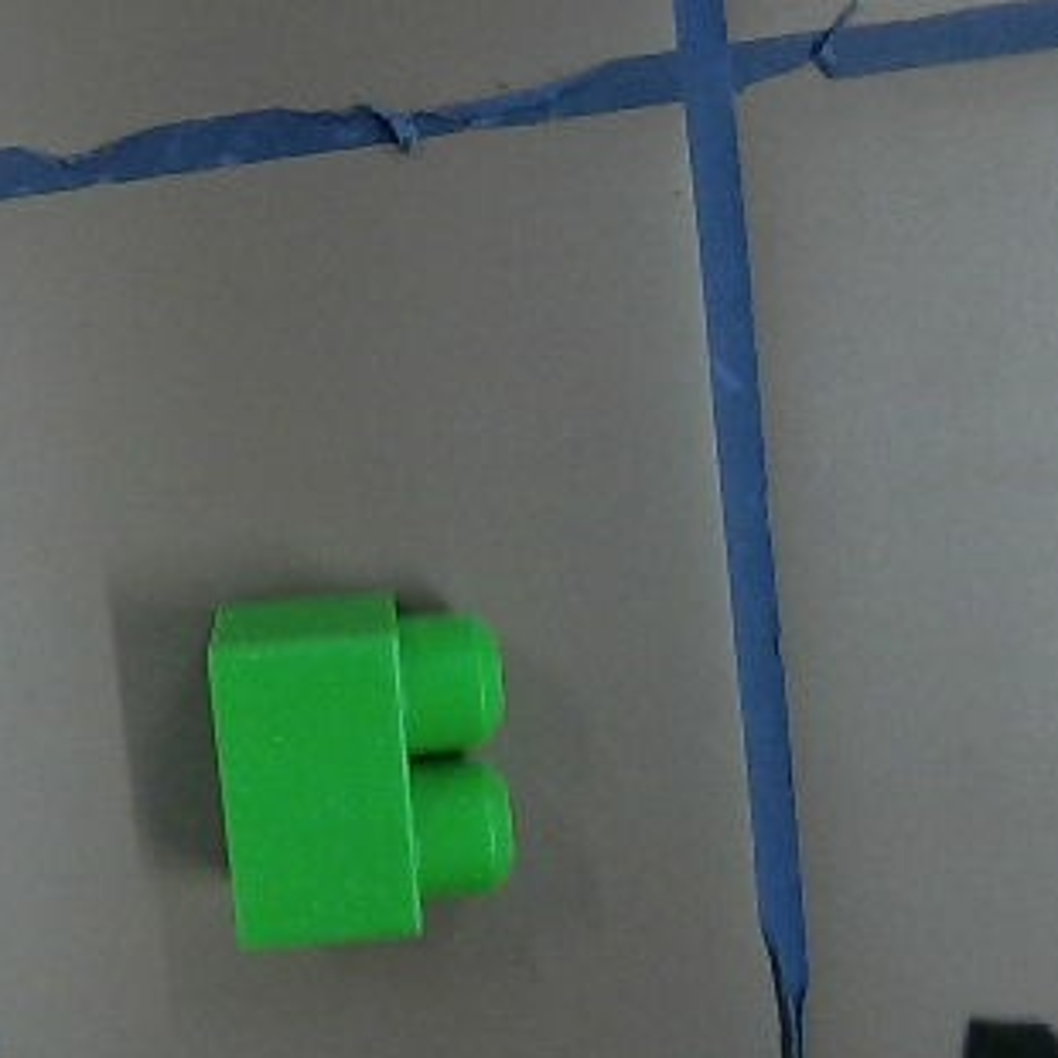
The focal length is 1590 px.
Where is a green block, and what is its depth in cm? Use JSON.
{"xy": [349, 704], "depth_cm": 30.9}
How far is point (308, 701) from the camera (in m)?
0.309
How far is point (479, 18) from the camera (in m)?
0.312
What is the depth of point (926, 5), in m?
0.312
